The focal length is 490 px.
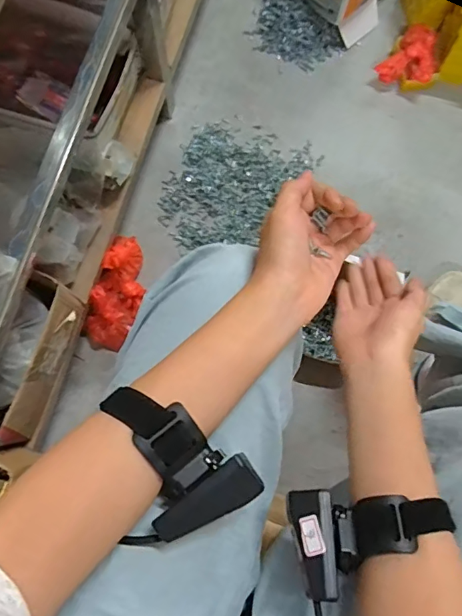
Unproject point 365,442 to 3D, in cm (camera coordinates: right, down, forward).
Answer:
(10.0, 10.0, 36.6)

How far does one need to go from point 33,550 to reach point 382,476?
22.8 cm

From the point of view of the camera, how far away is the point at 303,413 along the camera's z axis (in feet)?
2.715

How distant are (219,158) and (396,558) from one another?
29.47 inches

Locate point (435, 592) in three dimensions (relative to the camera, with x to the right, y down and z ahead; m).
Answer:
(0.122, 0.170, 0.293)

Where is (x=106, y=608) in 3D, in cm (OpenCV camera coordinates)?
(-8.1, 19.5, 31.9)

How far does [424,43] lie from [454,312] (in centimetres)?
48.4

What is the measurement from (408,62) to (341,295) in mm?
628

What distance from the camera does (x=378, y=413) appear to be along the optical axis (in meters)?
0.371

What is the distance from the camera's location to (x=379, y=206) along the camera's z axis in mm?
877

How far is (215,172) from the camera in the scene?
2.979 feet

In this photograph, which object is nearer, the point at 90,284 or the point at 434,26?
the point at 90,284

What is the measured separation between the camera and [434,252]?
89.1 cm

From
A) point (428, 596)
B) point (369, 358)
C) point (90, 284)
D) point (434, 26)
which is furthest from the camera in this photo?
point (434, 26)

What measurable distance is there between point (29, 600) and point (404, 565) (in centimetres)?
22.2

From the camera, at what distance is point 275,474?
1.318 feet

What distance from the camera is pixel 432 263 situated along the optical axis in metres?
0.886

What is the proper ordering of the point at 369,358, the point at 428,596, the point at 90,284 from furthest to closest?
the point at 90,284
the point at 369,358
the point at 428,596

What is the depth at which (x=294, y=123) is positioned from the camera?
93.9 centimetres

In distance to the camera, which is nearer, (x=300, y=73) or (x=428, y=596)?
(x=428, y=596)

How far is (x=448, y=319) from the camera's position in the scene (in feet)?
2.492

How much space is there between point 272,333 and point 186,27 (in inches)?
28.76

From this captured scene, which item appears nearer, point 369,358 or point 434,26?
point 369,358
